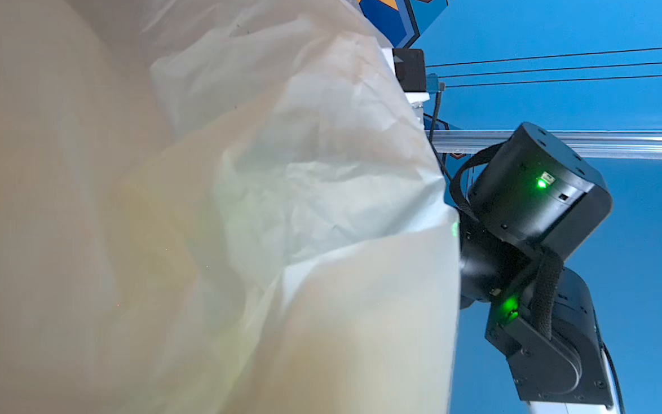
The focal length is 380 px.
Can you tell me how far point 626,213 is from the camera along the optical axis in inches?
31.10

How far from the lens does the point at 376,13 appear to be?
0.688 metres

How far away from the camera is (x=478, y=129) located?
0.952 metres

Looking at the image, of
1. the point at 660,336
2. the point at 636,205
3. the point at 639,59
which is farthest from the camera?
the point at 636,205

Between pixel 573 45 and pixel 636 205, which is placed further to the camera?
pixel 636 205

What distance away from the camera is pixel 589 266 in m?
0.792

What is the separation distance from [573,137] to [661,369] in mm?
466

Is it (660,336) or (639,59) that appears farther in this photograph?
(660,336)

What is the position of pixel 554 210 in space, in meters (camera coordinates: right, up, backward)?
(0.137, -0.001, -0.225)

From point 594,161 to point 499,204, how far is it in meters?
0.809

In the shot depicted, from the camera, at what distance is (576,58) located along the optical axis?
2.169ft

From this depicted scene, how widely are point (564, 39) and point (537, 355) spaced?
0.607m

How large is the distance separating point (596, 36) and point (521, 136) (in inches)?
21.98

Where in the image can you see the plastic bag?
(87, 192)

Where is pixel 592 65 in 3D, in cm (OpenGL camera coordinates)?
(49.2, 24.9, -66.5)

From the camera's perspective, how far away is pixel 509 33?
0.650 meters

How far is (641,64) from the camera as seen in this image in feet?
2.070

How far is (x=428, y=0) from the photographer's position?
2.069 feet
